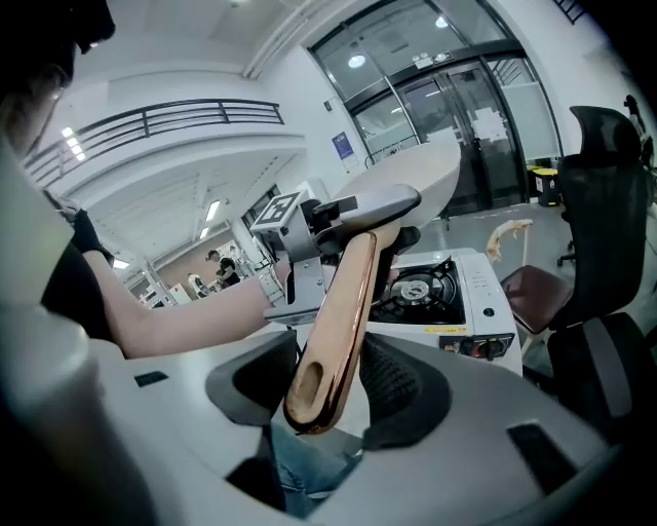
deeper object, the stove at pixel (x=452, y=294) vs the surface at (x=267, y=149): the surface at (x=267, y=149)
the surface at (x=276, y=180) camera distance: 3.79 m
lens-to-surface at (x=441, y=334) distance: 0.23 m
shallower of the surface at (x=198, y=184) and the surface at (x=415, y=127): the surface at (x=415, y=127)
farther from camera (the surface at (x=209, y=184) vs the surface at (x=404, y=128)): the surface at (x=209, y=184)
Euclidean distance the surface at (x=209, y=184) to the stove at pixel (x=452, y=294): 3.81 m
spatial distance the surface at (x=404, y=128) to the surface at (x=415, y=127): 0.18 m
